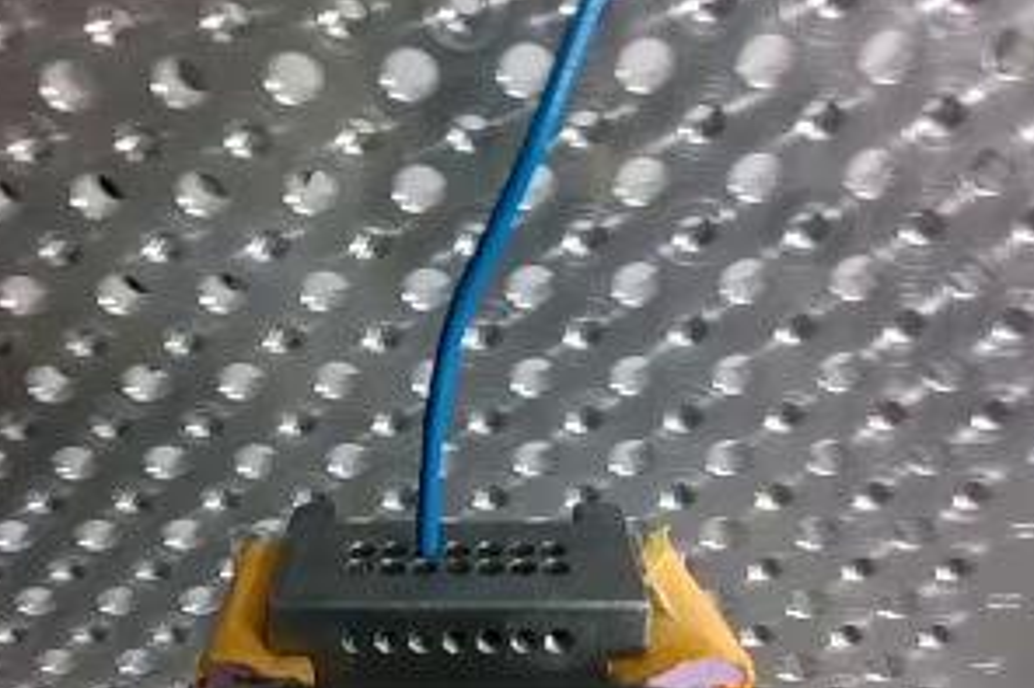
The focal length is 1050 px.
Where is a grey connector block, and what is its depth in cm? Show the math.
Location: (511, 612)
Edges: (274, 593), (644, 593)
Size in pixels = 644 - 274 = 370 px
True size: about 4.0 cm
Depth = focal length * true size / size in pixels = 1050 * 4.0 / 370 = 11.4 cm
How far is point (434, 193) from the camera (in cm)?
19.1
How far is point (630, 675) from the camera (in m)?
0.11
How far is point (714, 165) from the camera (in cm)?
18.5
